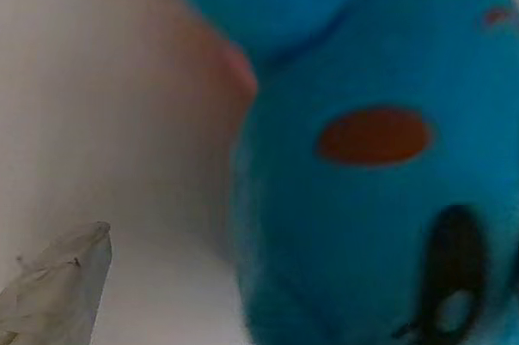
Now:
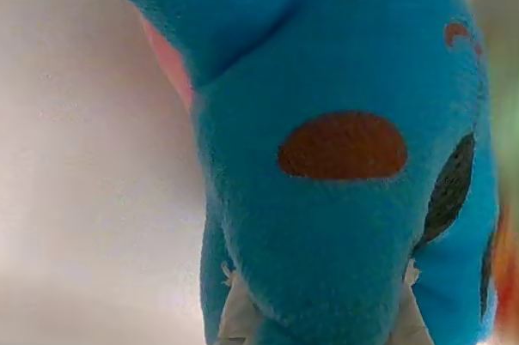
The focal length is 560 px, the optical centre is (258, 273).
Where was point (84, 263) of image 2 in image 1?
out of view
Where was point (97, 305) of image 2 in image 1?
out of view
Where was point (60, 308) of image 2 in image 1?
out of view
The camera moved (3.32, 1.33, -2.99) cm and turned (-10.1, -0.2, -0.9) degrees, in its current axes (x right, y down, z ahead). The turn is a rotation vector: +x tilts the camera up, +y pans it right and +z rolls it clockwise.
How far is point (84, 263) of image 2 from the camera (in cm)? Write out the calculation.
Same point in image 1: out of view, so can't triangulate
Depth by eye ≈ 20.7 cm
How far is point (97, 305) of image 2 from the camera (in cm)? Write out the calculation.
Same point in image 1: out of view, so can't triangulate
Depth by eye ≈ 21.4 cm
